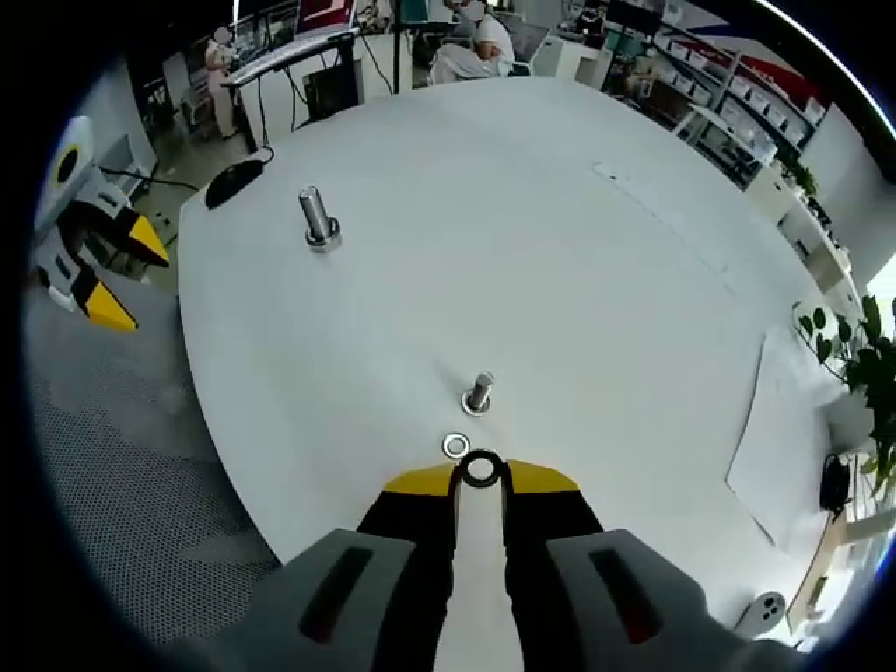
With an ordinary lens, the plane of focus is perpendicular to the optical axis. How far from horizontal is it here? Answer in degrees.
26
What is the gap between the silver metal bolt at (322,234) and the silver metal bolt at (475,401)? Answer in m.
0.188
